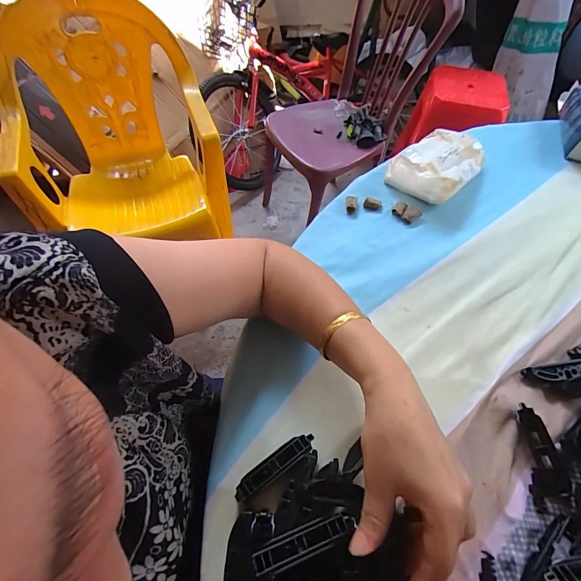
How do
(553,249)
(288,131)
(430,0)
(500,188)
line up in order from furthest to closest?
(288,131) → (430,0) → (500,188) → (553,249)

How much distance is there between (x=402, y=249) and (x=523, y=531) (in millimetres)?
312

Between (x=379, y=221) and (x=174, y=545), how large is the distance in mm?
425

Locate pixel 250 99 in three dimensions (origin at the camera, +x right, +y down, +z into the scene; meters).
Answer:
(-0.206, -0.977, 1.716)

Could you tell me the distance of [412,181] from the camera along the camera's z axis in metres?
0.488

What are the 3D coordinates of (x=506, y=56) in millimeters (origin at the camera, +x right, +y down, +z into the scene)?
(1209, -1312, 1881)

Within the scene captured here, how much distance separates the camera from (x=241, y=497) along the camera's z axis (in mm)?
290

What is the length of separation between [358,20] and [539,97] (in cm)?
123.6

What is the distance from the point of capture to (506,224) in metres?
0.476

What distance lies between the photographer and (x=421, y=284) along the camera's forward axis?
420mm

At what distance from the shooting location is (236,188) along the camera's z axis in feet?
5.573

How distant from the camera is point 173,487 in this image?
0.271 meters

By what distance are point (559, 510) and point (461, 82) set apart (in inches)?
61.86

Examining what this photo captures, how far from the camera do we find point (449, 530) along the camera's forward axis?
0.201m

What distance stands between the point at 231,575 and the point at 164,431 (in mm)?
122

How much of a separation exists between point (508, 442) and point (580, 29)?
254.4cm

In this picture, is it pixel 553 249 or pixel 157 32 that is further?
pixel 157 32

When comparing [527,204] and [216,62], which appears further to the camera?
[216,62]

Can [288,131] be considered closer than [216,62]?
Yes

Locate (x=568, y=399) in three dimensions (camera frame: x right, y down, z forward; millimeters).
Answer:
(293, 115, 355)

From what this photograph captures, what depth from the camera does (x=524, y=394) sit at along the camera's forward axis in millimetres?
351

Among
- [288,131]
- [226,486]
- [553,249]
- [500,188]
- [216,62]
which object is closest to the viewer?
[226,486]

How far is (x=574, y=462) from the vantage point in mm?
316
